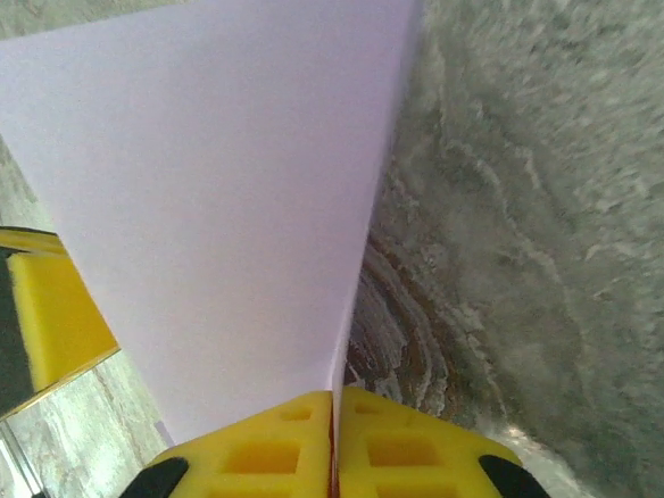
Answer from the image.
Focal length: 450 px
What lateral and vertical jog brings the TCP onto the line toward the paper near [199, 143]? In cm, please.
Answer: Left by 3.2 cm and up by 4.7 cm.
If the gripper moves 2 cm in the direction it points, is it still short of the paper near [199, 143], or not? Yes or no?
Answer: Yes.
